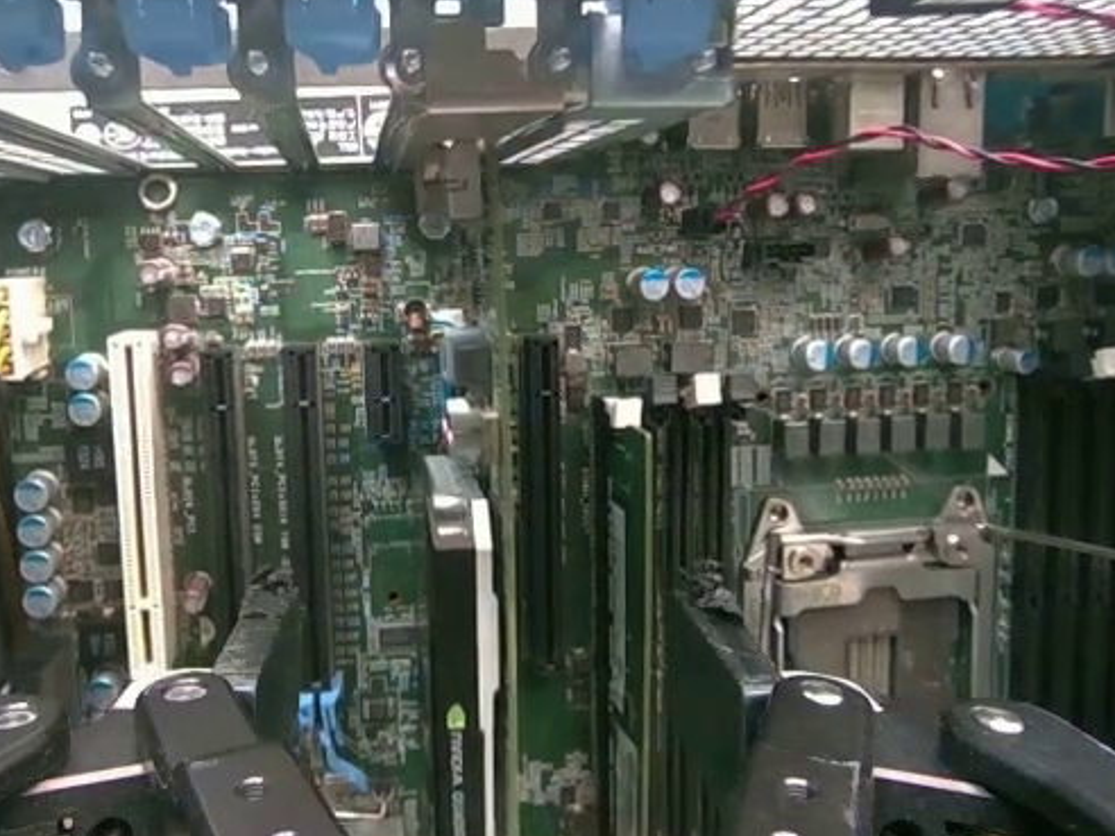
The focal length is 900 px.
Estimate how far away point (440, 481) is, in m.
0.18
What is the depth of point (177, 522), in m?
0.23
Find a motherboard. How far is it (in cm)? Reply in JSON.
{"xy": [622, 386], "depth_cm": 24.0}
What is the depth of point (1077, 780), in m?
0.09
